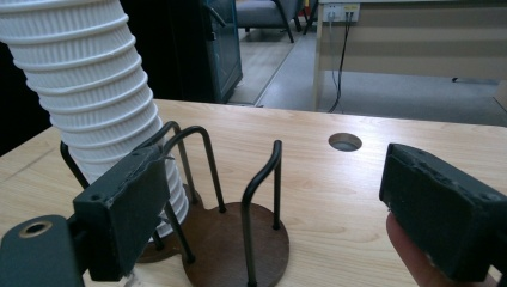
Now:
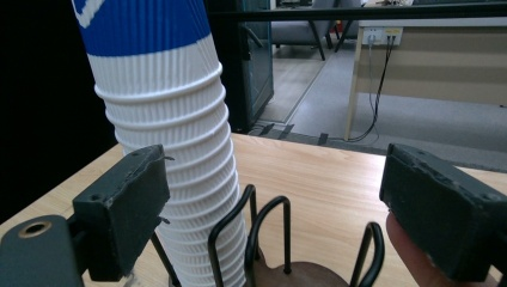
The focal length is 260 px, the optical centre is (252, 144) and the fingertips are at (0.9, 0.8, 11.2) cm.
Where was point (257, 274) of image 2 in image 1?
[194, 215]
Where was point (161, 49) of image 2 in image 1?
out of view
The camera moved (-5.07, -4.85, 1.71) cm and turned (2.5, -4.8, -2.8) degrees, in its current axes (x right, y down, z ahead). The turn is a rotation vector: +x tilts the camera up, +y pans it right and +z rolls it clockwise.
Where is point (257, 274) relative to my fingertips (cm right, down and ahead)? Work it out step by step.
Same point in image 1: (194, 215)
Lens distortion: small
With the camera's turn undone = (194, 215) rotated by (-2.5, 4.8, 2.8) degrees = (212, 224)
Shift in y = 224 - 274 = -50 px
Pixels from centre = 224 - 144 = 80 px
Depth = (focal length × move down - pixels from centre × move ahead) / shift = (260 × (-4.85) - 80 × 1.71) / (-50) = (-1261 - 136.8) / (-50) = -1397.8 / (-50) = 28.0 cm
Right of the camera = (x - centre x) × depth / focal length = (257 - 252) × 28.0 / 260 = 0.5 cm
Down from the camera = (y - centre y) × depth / focal length = (274 - 144) × 28.0 / 260 = 14.0 cm
Offset = (right, down, depth) - fingertips = (0.5, 14.0, 28.0) - (0.9, 0.8, 11.2) = (-0.4, 13.2, 16.8) cm
Would the fingertips close on that exact spot? no
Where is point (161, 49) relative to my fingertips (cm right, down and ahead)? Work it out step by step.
Same point in image 1: out of view, so can't triangulate
Depth ≈ 13.1 cm
Right of the camera = (x - centre x) × depth / focal length = (161 - 252) × 13.1 / 260 = -4.6 cm
Down from the camera = (y - centre y) × depth / focal length = (49 - 144) × 13.1 / 260 = -4.8 cm
Offset = (right, down, depth) - fingertips = (-4.6, -4.8, 13.1) - (0.9, 0.8, 11.2) = (-5.5, -5.6, 1.9) cm
Would the fingertips close on that exact spot? no
